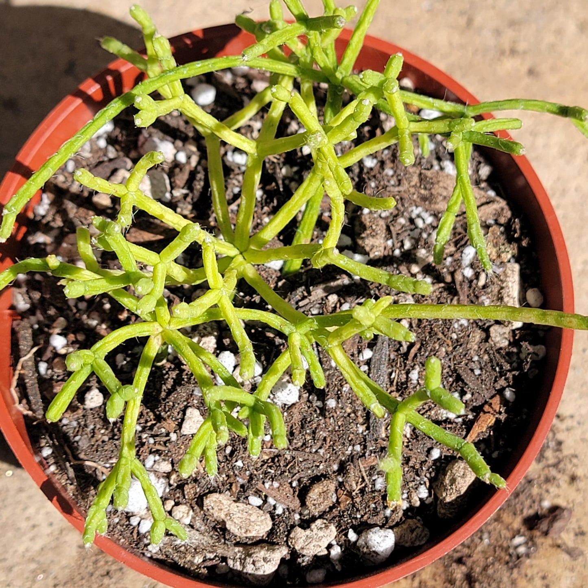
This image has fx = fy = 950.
Prompt: For this image, determine the depth of the small gray stone at (237, 515). Report lengths in cm. No need to be exact. Format: JSON
Response: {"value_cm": 17}

